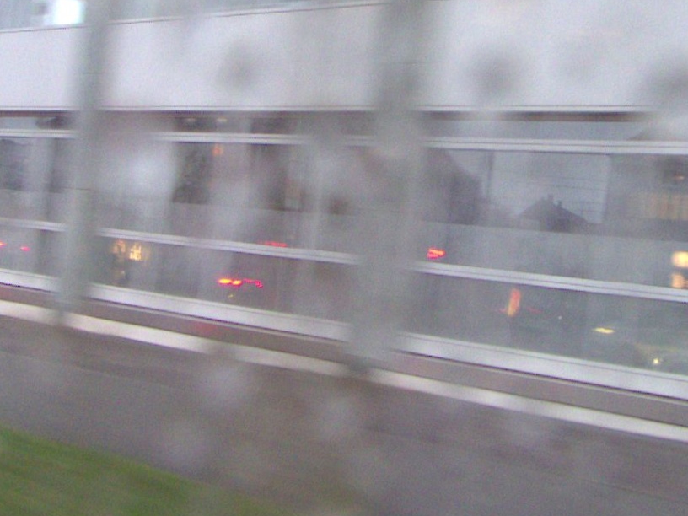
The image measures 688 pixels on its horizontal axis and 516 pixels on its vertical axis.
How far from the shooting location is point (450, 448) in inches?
257

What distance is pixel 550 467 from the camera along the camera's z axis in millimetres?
6219

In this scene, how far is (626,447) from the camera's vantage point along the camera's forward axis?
290 inches

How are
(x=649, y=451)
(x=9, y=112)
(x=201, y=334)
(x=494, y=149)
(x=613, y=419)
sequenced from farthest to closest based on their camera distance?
(x=9, y=112) > (x=201, y=334) > (x=494, y=149) > (x=613, y=419) > (x=649, y=451)

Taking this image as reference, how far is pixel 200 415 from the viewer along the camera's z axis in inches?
264

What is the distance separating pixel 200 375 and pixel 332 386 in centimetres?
661

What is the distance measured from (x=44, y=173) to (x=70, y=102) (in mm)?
1308

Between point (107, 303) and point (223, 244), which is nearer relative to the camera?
point (223, 244)

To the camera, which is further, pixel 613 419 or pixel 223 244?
pixel 223 244

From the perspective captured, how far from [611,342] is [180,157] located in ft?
27.2

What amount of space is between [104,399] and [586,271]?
520 centimetres

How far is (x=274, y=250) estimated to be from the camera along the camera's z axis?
11.1m

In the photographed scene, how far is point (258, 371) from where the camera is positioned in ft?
32.7

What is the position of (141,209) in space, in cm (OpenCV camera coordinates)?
(-303, -69, 1246)

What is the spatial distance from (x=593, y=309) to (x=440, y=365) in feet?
5.80

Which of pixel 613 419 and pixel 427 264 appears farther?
pixel 427 264

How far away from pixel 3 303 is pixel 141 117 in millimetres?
3728

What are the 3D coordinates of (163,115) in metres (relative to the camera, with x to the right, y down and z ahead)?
(-2.64, -2.00, 12.29)

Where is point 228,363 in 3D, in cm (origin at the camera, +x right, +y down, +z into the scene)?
(-145, 129, 1044)

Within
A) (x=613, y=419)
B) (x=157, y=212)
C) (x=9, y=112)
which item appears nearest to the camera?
(x=613, y=419)

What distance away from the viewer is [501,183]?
32.0ft

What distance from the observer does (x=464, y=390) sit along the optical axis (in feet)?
30.2

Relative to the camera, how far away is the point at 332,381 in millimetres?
2553
